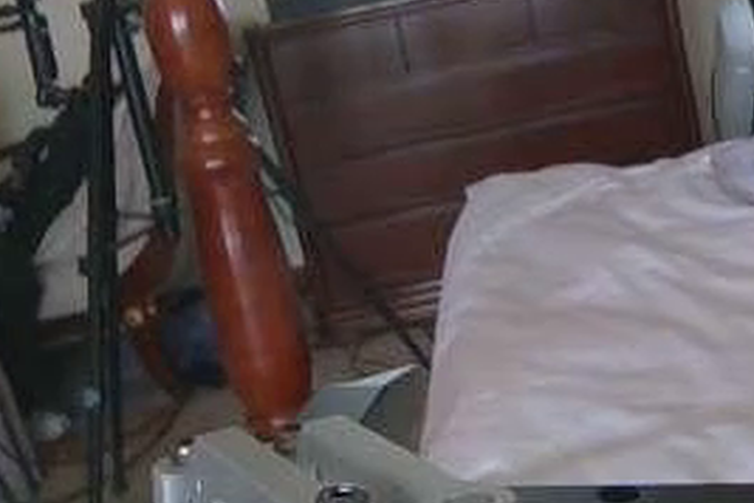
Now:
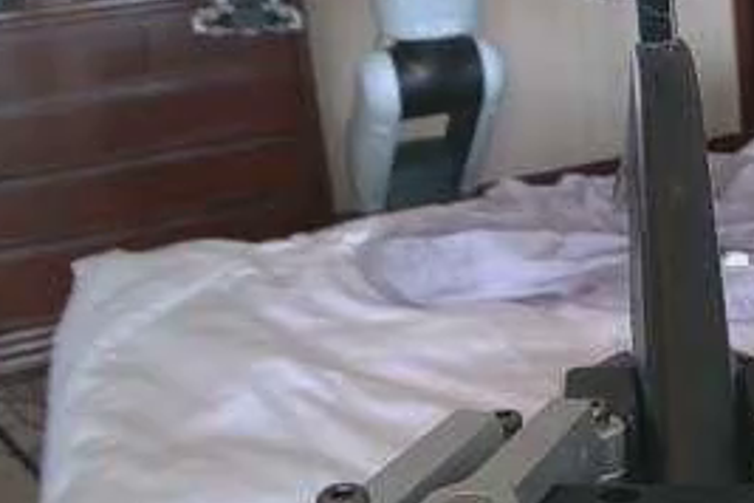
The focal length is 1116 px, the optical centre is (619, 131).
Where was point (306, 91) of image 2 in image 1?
[677, 55]
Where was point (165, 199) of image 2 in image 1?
[553, 160]
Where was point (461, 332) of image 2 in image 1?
out of view
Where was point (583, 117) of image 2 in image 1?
out of view
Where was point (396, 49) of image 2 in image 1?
out of view
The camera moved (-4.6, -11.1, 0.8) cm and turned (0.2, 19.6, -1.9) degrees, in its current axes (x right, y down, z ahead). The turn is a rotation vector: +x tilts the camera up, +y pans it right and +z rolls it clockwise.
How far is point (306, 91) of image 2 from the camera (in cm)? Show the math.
In image 1: (677, 55)
Lens distortion: small
Corrected for the turn = (677, 55) rotated by (-0.2, -19.6, 1.9) degrees = (288, 51)
Parallax in y = 51 − 91 = -40 px
Pixels from centre = 51 − 131 = -80 px
Depth = (focal length × move down − pixels from centre × move ahead) ÷ parallax = (1116 × (-11.1) − (-80) × 0.8) ÷ (-40) = (-12387.6 − (-64)) ÷ (-40) = -12323.6 ÷ (-40) = 308.1 cm
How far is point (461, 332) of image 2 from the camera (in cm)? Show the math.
In image 1: out of view, so can't triangulate
Depth ≈ 118.2 cm
